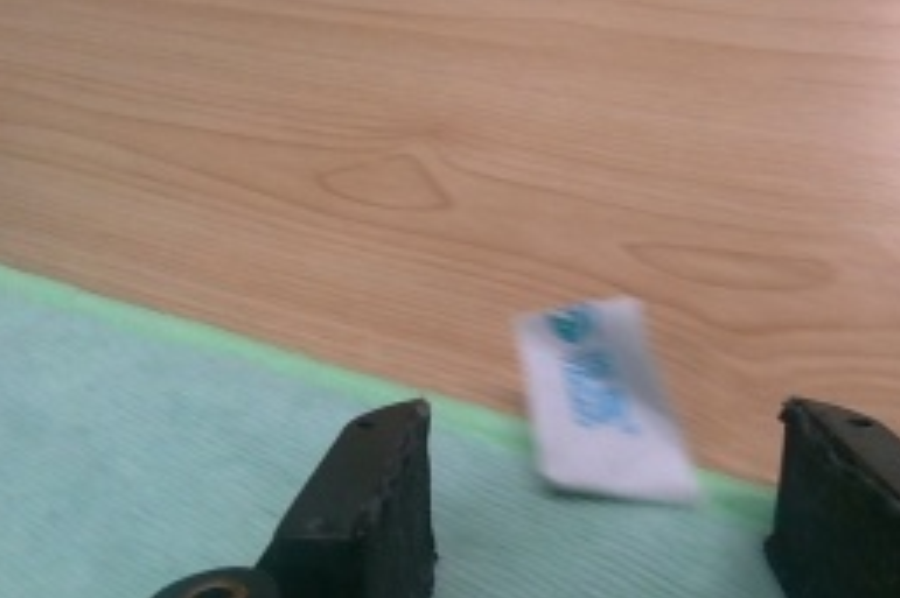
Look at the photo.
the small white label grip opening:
2.1 cm.
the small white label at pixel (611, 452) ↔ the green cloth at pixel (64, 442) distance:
9.5 cm.
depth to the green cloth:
13.2 cm.
